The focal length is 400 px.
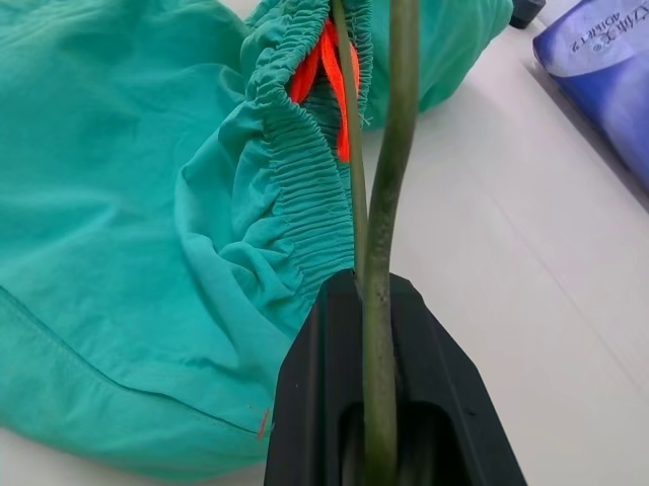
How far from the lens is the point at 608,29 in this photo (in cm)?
40.7

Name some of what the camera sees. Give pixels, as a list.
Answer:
- olive wire (380,253)

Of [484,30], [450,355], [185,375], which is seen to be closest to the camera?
[450,355]

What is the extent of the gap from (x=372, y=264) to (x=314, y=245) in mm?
60

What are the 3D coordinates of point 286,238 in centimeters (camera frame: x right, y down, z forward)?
(-1.1, -0.1, 12.9)

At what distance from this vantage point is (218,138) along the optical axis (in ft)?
0.513

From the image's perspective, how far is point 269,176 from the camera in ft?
0.445

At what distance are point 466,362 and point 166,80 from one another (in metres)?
0.207

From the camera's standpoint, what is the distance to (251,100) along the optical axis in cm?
13.8

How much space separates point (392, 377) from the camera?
0.061 m

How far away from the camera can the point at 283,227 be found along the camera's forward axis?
129mm

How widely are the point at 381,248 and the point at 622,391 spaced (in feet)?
0.907

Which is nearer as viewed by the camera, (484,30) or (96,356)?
(96,356)

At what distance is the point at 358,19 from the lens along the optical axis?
0.481 feet

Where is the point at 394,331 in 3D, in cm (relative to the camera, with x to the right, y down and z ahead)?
(1.3, 1.5, 6.7)

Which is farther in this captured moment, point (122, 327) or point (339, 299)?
point (122, 327)

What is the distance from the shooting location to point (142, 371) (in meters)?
0.123

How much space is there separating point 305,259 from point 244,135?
5.1cm
